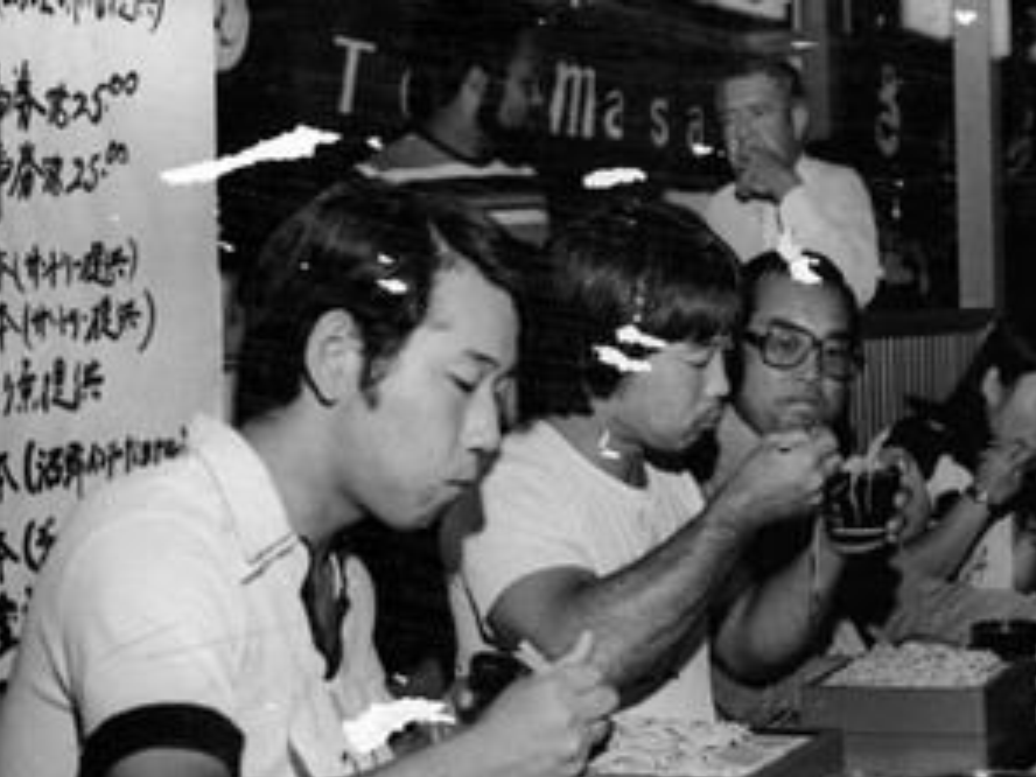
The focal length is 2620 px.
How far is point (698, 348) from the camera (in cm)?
263.4
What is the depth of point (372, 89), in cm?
246.1
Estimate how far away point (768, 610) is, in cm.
278.5
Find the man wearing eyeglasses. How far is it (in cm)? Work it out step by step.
Pixel: (778, 400)
Edge pixels: (792, 708), (796, 253)
Apparent span = √((796 − 792)² + (708 − 253)²) = 455 px
True span ≈ 52.0 cm
Distance from the camera = focal length × true span ÷ apparent span = 2620 × 52.0 ÷ 455 = 299.4 cm
